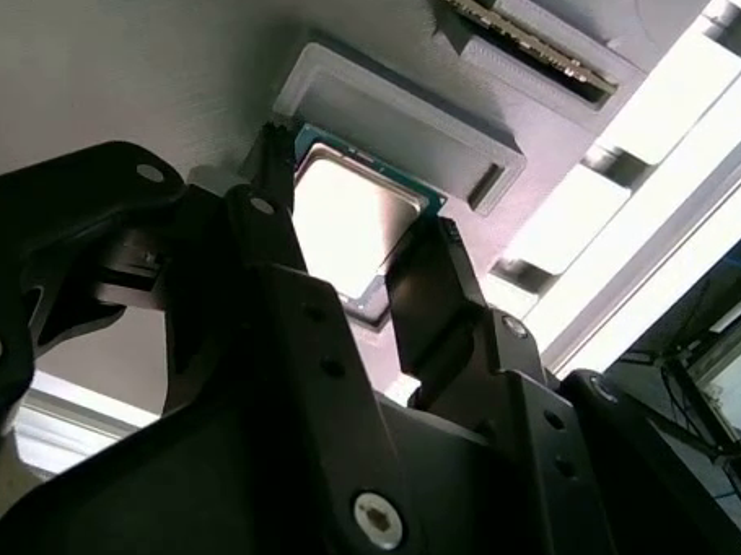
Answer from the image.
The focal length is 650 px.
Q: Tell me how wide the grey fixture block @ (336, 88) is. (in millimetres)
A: approx. 18 mm
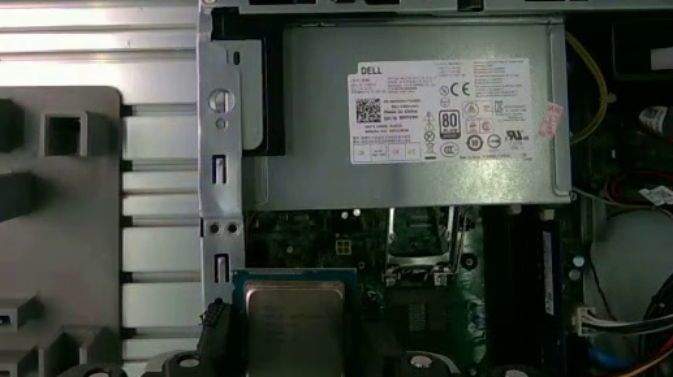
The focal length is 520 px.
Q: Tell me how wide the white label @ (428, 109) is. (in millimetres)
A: approx. 42 mm
